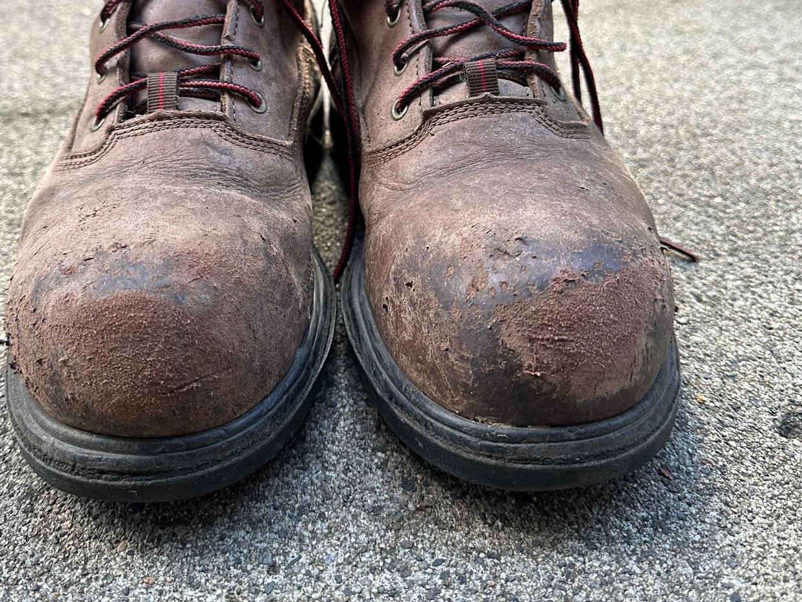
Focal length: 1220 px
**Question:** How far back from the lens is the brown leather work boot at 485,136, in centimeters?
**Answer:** roughly 45.6 centimeters

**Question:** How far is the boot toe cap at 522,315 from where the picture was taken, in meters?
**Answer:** roughly 0.391 meters

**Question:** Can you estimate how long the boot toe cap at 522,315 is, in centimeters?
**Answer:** roughly 10.0 centimeters

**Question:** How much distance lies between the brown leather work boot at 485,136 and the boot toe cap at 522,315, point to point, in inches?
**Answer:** roughly 3.4 inches

